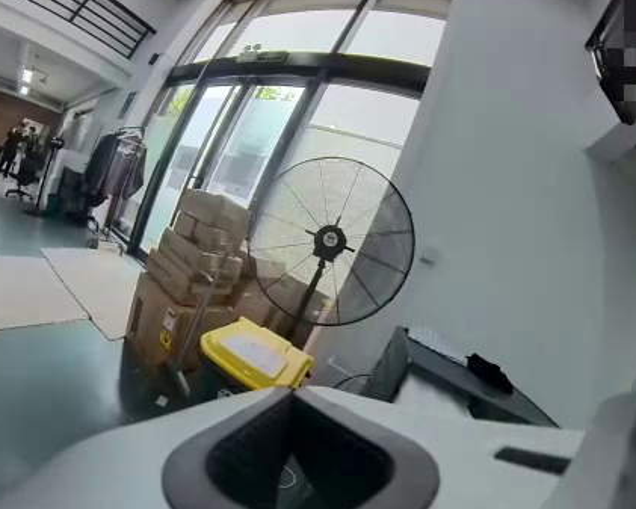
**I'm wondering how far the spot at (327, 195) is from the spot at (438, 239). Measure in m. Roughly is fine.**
It comes to 0.68m.

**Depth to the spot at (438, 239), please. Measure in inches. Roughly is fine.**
It's 48in away.

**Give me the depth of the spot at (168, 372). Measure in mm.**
The camera is 862mm from the spot at (168, 372).

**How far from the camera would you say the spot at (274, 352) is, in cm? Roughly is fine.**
The camera is 82cm from the spot at (274, 352).

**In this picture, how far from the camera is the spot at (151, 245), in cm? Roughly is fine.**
Looks like 234cm.

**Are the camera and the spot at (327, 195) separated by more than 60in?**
No

